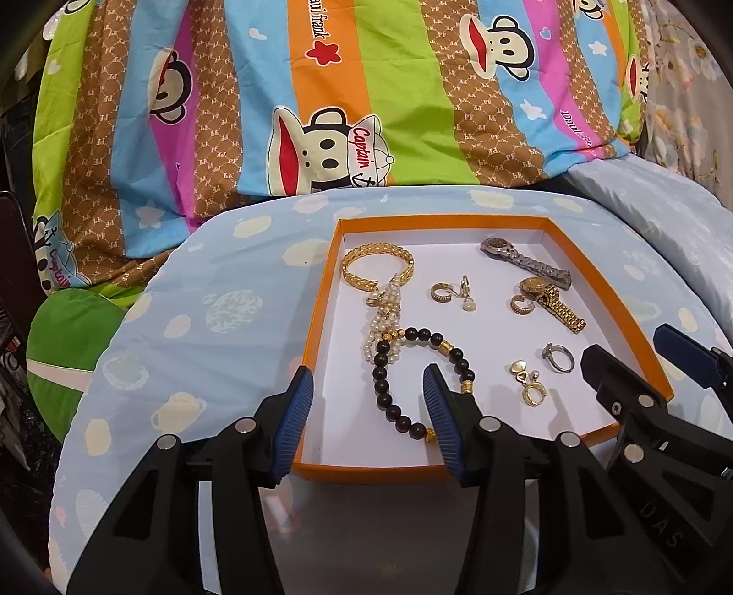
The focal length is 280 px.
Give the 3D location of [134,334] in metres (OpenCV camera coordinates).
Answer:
(-0.220, 0.035, 0.200)

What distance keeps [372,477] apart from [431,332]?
10.1 centimetres

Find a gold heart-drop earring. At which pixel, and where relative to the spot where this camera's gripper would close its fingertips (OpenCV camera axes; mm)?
(526, 382), offset (94, 15, 11)

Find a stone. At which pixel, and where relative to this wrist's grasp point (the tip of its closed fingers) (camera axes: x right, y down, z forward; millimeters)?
(558,359), offset (124, 5, 18)

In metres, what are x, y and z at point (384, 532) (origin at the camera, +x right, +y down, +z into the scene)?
(0.008, 0.104, 0.093)

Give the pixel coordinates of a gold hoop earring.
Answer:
(520, 304)

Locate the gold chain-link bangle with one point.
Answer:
(375, 267)

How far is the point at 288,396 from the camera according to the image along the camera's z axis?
0.303ft

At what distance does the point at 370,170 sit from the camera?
1.415 feet

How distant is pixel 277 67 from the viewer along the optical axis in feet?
1.17

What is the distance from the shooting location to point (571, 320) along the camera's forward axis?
6.54 inches

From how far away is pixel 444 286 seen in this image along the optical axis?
209 millimetres

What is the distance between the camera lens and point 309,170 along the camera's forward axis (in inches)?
16.60

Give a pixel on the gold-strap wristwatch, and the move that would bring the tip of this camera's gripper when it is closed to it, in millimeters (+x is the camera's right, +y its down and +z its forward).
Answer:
(552, 300), offset (140, -32, 49)

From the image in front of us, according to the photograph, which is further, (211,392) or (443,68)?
(443,68)

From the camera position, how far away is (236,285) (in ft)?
0.78

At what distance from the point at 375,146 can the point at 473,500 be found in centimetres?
49.6

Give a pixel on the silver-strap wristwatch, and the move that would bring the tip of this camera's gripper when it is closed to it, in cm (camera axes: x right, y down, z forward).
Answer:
(526, 261), offset (14.1, -6.7, 8.8)

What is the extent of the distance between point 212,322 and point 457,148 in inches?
18.43

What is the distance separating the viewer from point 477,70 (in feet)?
1.35

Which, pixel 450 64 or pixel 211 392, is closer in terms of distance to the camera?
pixel 211 392

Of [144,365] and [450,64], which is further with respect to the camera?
[450,64]

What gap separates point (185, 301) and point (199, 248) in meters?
0.11
